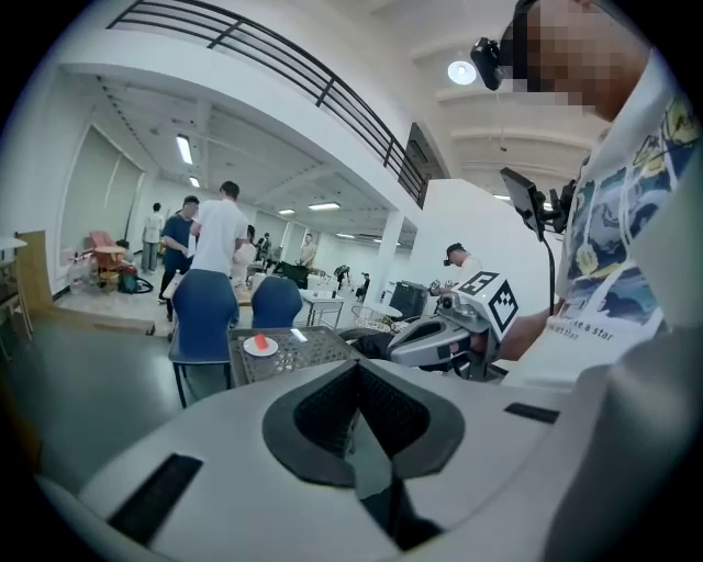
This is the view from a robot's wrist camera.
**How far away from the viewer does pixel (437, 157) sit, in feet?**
approximately 12.5 feet

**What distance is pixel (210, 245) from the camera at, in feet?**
approximately 3.4 feet

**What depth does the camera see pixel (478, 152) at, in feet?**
approximately 11.1 feet

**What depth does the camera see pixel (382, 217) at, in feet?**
approximately 13.7 feet

